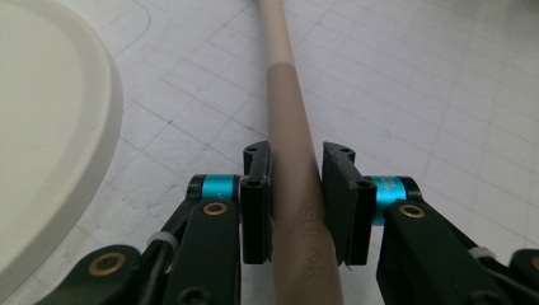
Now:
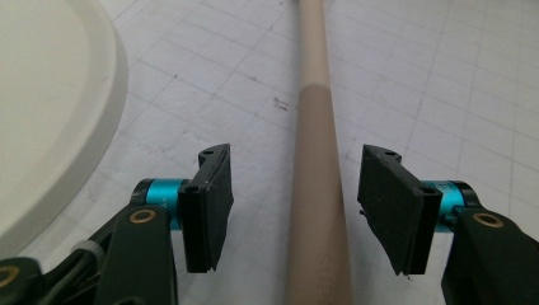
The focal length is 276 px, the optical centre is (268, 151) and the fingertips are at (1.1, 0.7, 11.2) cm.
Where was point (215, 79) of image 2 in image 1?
[211, 127]
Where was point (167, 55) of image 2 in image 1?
[164, 97]
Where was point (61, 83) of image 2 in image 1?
[50, 128]
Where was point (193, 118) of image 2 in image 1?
[183, 171]
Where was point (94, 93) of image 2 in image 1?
[82, 141]
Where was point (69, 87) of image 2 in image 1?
[58, 133]
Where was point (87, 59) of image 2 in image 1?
[79, 101]
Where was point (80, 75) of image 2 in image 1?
[71, 120]
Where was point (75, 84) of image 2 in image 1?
[64, 130]
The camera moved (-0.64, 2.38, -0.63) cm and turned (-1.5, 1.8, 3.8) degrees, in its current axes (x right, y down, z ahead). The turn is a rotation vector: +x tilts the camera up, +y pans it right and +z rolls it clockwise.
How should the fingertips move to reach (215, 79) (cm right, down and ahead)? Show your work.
Match in image 1: (211, 127)
Lens distortion: small
Corrected for the turn = (211, 127) rotated by (1.5, -1.8, -3.8) degrees = (200, 124)
Disparity in y = 124 − 79 = 45 px
Pixels from centre = 124 − 151 = -27 px
Depth = (focal length × move down − pixels from centre × move ahead) ÷ disparity = (276 × 2.38 − (-27) × (-0.63)) ÷ 45 = (656.88 − 17.01) ÷ 45 = 639.87 ÷ 45 = 14.2 cm
Right of the camera = (x − centre x) × depth ÷ focal length = (215 − 268) × 14.2 ÷ 276 = -2.7 cm
Down from the camera = (y − centre y) × depth ÷ focal length = (79 − 151) × 14.2 ÷ 276 = -3.7 cm
Offset = (right, down, depth) − fingertips = (-2.7, -3.7, 14.2) − (1.1, 0.7, 11.2) = (-3.8, -4.4, 3.0) cm
Would the fingertips close on that exact spot? no
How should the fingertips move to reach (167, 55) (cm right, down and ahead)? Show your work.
Match in image 1: (164, 97)
Lens distortion: small
Corrected for the turn = (164, 97) rotated by (1.5, -1.8, -3.8) degrees = (150, 96)
Disparity in y = 96 − 55 = 41 px
Pixels from centre = 96 − 151 = -55 px
Depth = (focal length × move down − pixels from centre × move ahead) ÷ disparity = (276 × 2.38 − (-55) × (-0.63)) ÷ 41 = (656.88 − 34.65) ÷ 41 = 622.23 ÷ 41 = 15.2 cm
Right of the camera = (x − centre x) × depth ÷ focal length = (167 − 268) × 15.2 ÷ 276 = -5.6 cm
Down from the camera = (y − centre y) × depth ÷ focal length = (55 − 151) × 15.2 ÷ 276 = -5.3 cm
Offset = (right, down, depth) − fingertips = (-5.6, -5.3, 15.2) − (1.1, 0.7, 11.2) = (-6.7, -6.0, 4.0) cm
Would the fingertips close on that exact spot? no
